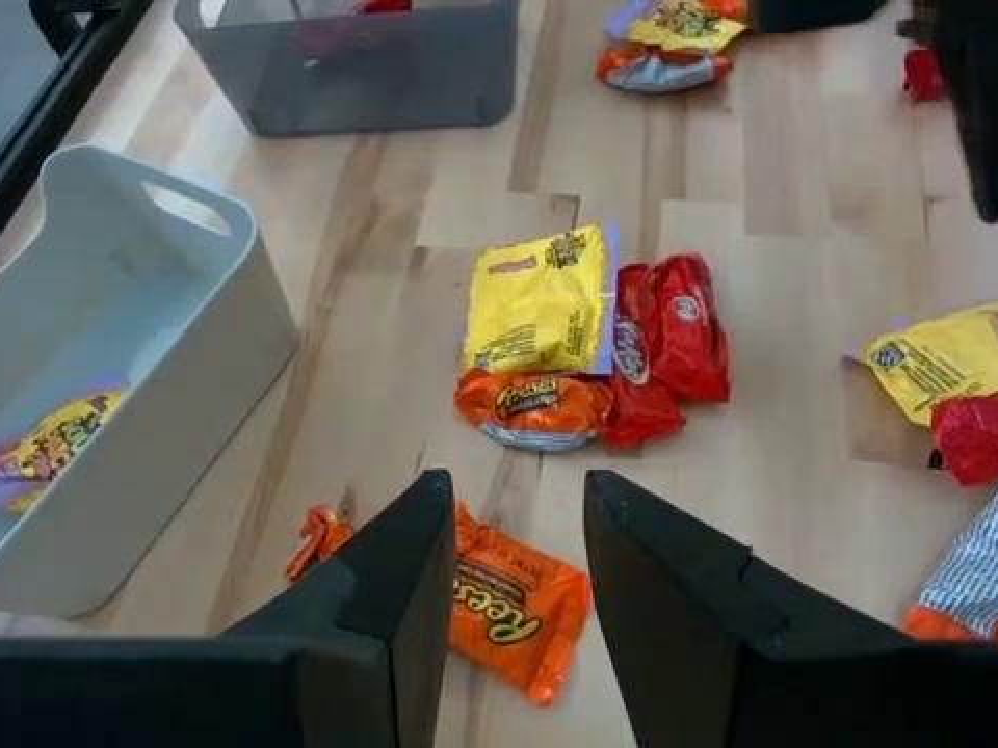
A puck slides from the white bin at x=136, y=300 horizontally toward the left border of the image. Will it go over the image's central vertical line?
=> no
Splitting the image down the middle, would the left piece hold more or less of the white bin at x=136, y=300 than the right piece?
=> more
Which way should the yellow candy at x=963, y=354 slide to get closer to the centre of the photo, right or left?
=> left
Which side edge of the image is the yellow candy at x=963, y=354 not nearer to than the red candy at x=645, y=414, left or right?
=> left
